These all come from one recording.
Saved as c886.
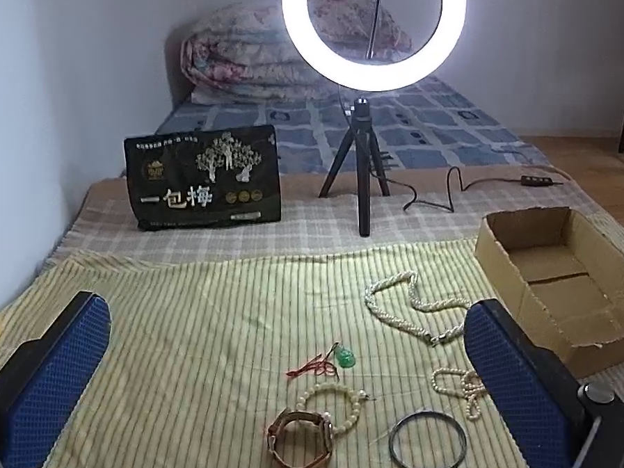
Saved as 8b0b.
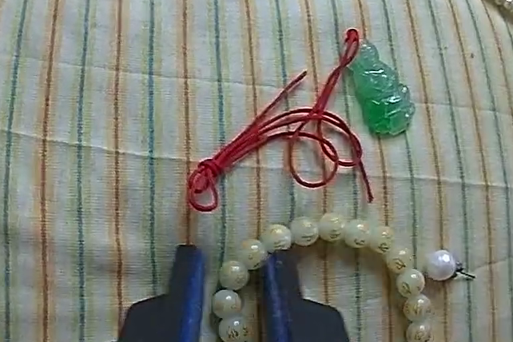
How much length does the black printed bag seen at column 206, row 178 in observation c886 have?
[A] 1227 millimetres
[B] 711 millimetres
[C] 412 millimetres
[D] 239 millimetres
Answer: [D]
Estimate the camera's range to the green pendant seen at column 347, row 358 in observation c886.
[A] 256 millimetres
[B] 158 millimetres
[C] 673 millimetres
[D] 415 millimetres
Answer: [D]
